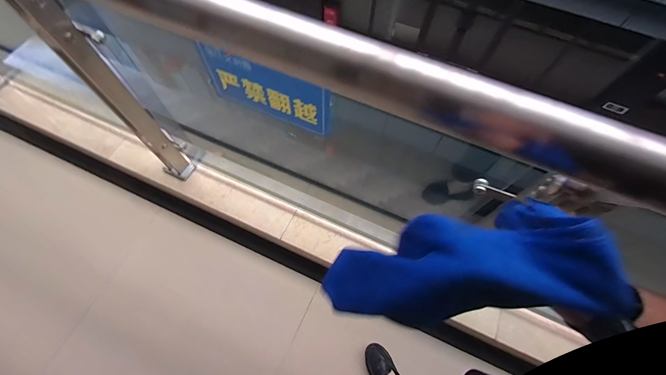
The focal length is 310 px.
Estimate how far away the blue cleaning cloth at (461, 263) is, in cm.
27.4
